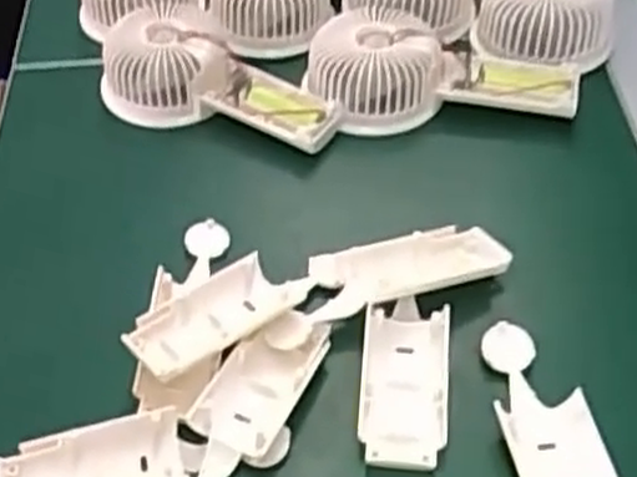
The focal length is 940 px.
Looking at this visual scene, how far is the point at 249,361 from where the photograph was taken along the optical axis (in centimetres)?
45.9

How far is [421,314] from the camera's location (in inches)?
19.20

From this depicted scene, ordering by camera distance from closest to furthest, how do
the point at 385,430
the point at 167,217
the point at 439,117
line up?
the point at 385,430
the point at 167,217
the point at 439,117

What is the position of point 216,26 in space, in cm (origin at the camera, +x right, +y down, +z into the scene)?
(-6.8, -13.9, 63.1)

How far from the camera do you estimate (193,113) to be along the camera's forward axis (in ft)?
1.96

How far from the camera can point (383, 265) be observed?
50.5 cm

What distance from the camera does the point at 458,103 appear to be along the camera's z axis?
0.59m

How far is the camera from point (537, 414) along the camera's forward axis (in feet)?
1.45

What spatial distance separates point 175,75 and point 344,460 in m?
0.27

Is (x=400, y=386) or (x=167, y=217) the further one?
(x=167, y=217)

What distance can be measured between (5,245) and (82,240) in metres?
0.06

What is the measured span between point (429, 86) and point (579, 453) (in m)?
0.25

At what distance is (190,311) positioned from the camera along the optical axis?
461 millimetres

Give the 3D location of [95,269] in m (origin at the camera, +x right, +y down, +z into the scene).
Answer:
(-0.139, 0.019, 0.579)

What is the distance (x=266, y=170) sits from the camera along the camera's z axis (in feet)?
1.89

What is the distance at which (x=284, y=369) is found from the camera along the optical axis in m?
0.46

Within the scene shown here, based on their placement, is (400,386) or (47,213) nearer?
(400,386)

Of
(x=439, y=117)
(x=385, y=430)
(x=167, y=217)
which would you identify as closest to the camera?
(x=385, y=430)

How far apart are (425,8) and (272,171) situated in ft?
0.48

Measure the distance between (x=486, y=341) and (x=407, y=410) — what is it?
56mm

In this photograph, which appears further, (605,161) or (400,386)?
(605,161)

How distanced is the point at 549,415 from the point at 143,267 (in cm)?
25.3

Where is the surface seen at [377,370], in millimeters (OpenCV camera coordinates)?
(28, 64, 455)
